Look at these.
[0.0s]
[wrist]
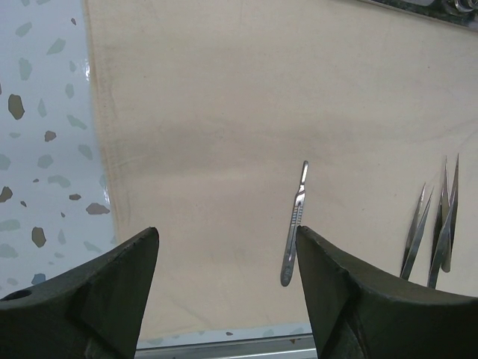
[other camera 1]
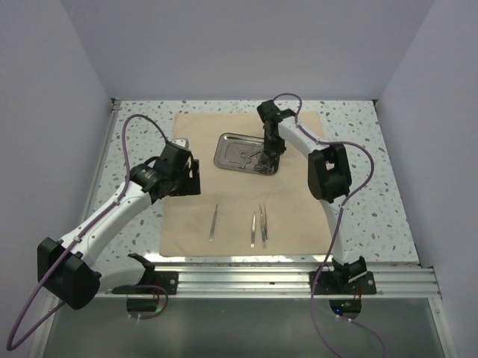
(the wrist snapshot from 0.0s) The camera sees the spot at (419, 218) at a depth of 0.313 m.
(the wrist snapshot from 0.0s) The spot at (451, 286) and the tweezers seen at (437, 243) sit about 0.065 m from each other.
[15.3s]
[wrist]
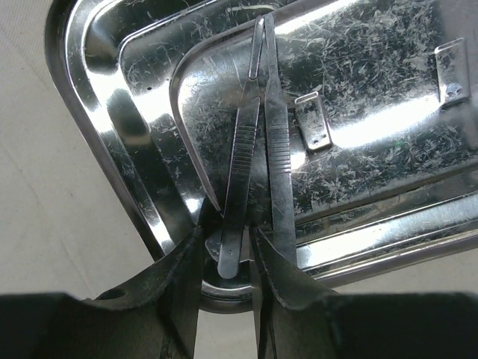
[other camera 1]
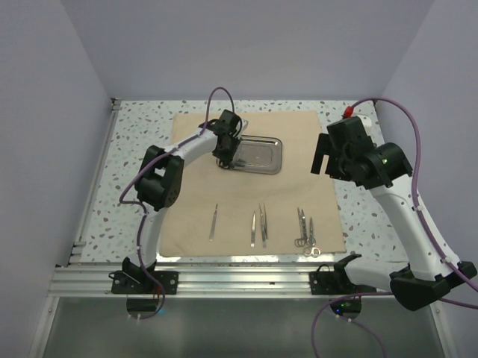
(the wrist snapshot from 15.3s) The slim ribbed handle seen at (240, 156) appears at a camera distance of 0.132 m.
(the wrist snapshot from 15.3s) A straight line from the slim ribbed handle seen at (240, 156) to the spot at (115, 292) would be 0.078 m long.
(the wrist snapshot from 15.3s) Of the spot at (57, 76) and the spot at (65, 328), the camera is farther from the spot at (57, 76).
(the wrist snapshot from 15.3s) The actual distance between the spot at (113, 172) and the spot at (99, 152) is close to 0.011 m.
